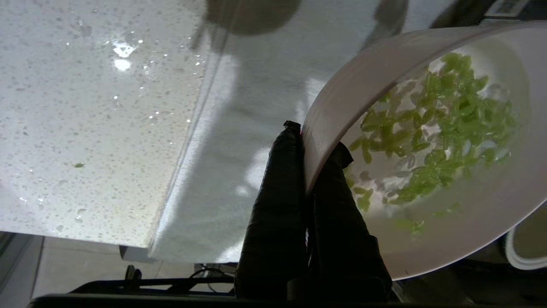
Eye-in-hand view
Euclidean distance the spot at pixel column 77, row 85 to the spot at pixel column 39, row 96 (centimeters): 2.7
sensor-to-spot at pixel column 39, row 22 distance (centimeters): 18.9
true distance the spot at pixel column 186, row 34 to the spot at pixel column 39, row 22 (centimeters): 9.8
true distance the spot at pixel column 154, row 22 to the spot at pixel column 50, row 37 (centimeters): 7.1
